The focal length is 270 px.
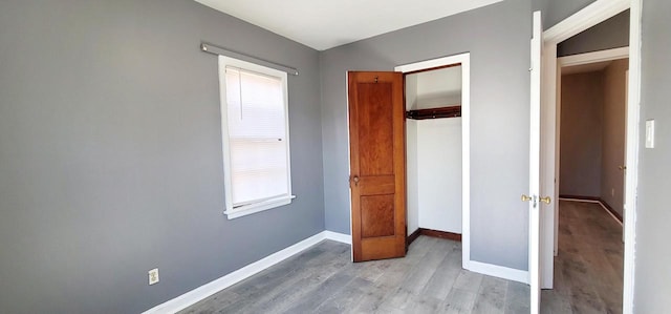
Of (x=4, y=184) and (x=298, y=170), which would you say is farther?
(x=298, y=170)

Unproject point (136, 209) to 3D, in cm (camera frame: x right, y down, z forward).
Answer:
(-147, 39, 200)

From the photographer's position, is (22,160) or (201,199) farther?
(201,199)

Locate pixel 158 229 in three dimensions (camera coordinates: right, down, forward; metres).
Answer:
(-1.39, 0.57, 2.13)

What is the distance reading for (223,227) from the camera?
258 centimetres

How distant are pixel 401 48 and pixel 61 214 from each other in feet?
10.7

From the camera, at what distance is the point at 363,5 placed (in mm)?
2533

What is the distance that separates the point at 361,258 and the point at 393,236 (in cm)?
46

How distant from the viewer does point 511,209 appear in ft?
8.39

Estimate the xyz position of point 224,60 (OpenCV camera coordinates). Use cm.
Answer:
(-104, -91, 256)

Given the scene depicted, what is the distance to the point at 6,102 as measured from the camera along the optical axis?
1494 mm

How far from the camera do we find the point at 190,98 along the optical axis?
2324mm

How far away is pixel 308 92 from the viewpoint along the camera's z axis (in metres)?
3.56

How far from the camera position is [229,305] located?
90.3 inches

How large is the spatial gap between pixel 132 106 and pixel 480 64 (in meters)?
3.02

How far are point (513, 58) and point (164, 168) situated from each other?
3171mm

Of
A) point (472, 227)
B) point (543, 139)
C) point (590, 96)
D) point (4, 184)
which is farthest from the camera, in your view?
point (590, 96)

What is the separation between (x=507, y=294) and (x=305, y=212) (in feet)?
7.40

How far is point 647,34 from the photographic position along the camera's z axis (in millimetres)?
1339

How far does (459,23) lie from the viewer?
275 centimetres

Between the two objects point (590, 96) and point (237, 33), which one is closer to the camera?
point (237, 33)

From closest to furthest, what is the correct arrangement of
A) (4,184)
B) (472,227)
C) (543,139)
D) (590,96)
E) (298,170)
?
(4,184) → (543,139) → (472,227) → (298,170) → (590,96)

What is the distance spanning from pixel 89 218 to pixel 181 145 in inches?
30.6
